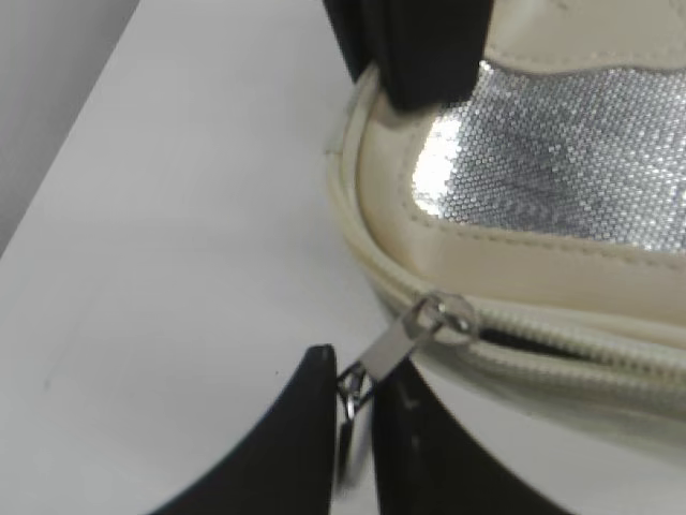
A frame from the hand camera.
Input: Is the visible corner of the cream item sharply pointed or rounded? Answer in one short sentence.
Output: The visible corner is rounded.
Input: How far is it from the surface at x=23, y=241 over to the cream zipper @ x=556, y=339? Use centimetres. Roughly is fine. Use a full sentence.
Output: A string stretched from the surface at x=23, y=241 to the cream zipper @ x=556, y=339 would measure 34 cm.
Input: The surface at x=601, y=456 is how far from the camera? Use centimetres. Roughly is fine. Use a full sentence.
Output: The surface at x=601, y=456 lies at roughly 19 cm from the camera.
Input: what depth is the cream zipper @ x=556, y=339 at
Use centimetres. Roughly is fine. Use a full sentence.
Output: The camera sees the cream zipper @ x=556, y=339 at a depth of 8 cm.
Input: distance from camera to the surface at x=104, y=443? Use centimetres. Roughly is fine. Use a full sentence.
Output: The depth of the surface at x=104, y=443 is 26 cm.
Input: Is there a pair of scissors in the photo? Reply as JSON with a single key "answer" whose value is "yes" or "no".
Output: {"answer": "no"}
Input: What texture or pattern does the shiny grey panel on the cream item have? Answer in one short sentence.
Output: It has a fine, mesh-like pattern of tiny dots.
